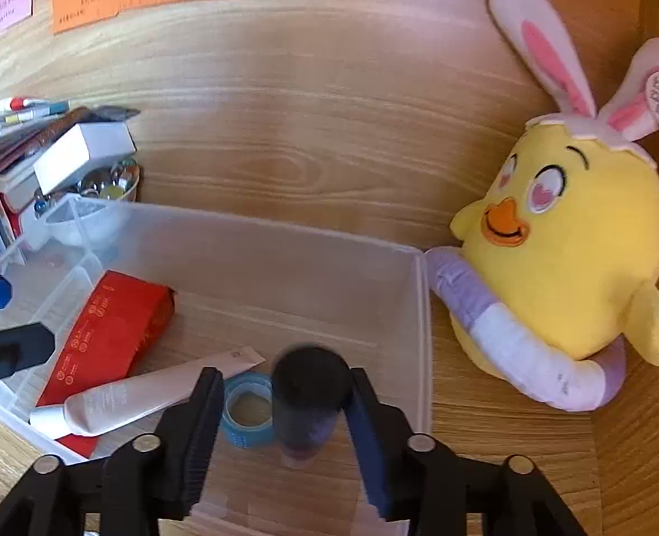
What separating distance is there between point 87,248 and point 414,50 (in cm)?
30.0

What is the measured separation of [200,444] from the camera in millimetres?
76

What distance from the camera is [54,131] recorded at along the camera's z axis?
0.662 ft

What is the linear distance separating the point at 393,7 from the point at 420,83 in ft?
0.205

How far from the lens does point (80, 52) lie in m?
0.218

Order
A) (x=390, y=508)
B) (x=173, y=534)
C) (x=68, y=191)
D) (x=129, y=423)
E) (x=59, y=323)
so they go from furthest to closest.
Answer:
1. (x=68, y=191)
2. (x=59, y=323)
3. (x=129, y=423)
4. (x=173, y=534)
5. (x=390, y=508)

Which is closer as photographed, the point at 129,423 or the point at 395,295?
the point at 129,423

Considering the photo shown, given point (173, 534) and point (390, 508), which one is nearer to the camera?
point (390, 508)

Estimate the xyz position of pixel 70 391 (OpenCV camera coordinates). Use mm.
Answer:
(-155, 74, 155)

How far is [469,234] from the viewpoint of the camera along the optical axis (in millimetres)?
220

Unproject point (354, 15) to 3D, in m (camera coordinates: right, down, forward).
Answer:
(0.025, -0.184, 0.202)

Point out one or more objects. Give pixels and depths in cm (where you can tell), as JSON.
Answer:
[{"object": "blue tape roll", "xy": [249, 414], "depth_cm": 16.7}, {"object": "dark-capped purple bottle", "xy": [306, 402], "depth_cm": 9.9}, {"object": "clear plastic bin", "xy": [420, 369]}]

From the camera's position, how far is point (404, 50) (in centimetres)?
21.5

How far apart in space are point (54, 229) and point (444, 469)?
10.62 inches

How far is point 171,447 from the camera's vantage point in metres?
0.070

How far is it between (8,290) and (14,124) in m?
0.184

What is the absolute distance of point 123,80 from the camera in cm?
24.1

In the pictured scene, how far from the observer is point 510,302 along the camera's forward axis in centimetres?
16.3
